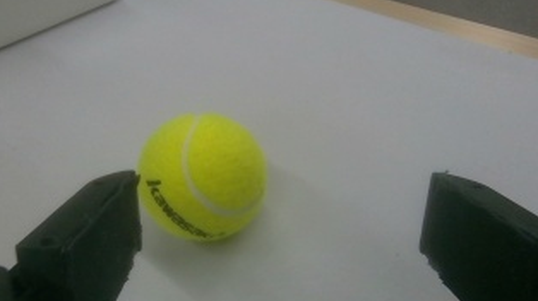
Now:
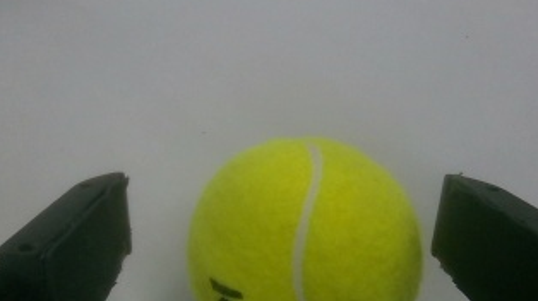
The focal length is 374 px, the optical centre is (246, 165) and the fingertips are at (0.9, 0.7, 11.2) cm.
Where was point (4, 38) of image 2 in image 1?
[17, 93]
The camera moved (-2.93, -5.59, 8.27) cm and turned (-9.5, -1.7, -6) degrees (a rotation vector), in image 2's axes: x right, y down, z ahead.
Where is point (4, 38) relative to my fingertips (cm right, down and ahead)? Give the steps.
Same point in image 1: (17, 93)
Lens distortion: small
With the camera's turn undone = (17, 93) rotated by (9.5, 1.7, 6) degrees = (33, 4)
Shift in y = 4 - 38 = -34 px
Pixels from centre = 4 - 165 = -161 px
Depth = (focal length * move down - pixels from centre * move ahead) / shift = (374 * (-5.59) - (-161) * 8.27) / (-34) = (-2090.66 - (-1331.47)) / (-34) = -759.19 / (-34) = 22.3 cm
Right of the camera ≈ -14.6 cm
Down from the camera ≈ -7.7 cm
Offset = (right, down, depth) - fingertips = (-14.6, -7.7, 22.3) - (0.9, 0.7, 11.2) = (-15.5, -8.4, 11.1) cm
Between the fingers? no
